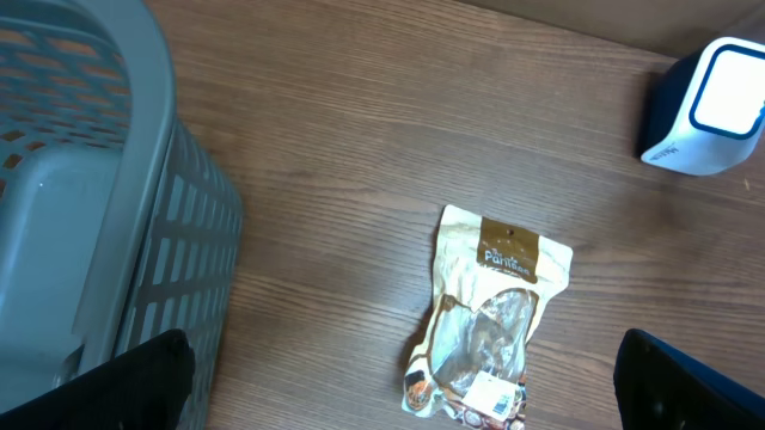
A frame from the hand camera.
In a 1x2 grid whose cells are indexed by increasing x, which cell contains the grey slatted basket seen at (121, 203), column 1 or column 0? Column 0
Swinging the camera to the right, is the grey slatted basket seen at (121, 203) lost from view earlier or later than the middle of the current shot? Earlier
